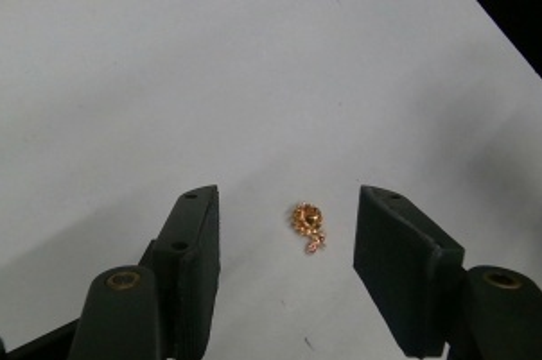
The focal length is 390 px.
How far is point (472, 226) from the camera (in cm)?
21.4
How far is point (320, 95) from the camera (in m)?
0.195
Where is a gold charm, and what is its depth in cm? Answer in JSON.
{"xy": [307, 222], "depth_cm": 16.8}
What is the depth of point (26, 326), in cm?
11.7
